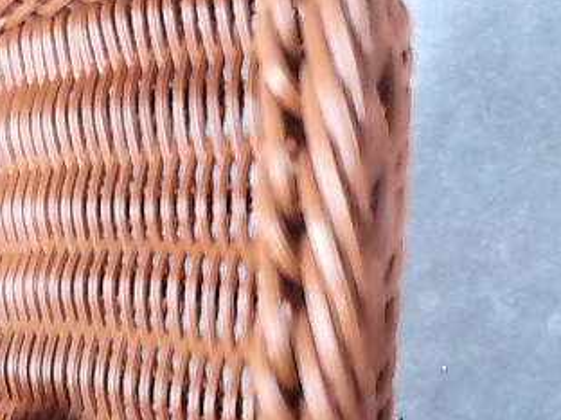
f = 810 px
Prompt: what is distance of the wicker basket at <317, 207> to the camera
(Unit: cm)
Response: The depth is 10.2 cm.

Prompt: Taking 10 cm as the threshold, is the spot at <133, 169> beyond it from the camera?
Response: yes

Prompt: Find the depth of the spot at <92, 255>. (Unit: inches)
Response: Its depth is about 8.3 in.

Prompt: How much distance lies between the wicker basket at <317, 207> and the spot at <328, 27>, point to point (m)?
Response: It comes to 0.022 m.

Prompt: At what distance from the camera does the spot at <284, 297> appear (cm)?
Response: I'd say 10.3 cm.

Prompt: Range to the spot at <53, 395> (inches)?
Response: Approximately 8.4 in.

